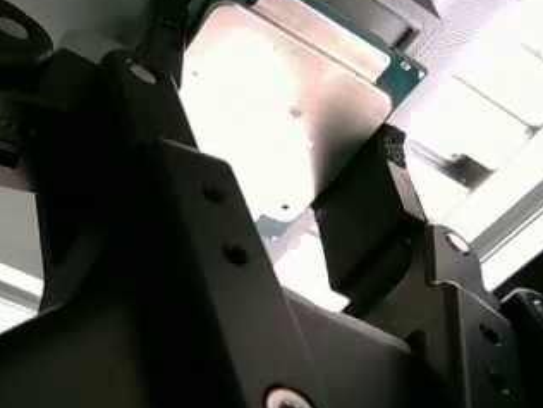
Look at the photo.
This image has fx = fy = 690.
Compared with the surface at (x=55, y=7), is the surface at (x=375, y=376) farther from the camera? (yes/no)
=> no
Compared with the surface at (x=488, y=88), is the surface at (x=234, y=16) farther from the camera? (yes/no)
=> no
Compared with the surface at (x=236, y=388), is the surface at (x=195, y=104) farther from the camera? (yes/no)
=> yes
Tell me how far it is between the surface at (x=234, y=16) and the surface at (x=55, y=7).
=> 47 millimeters
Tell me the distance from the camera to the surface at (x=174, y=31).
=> 141 millimeters
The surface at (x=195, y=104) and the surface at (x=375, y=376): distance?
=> 78 millimeters
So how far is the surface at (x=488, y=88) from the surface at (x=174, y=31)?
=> 92 millimeters
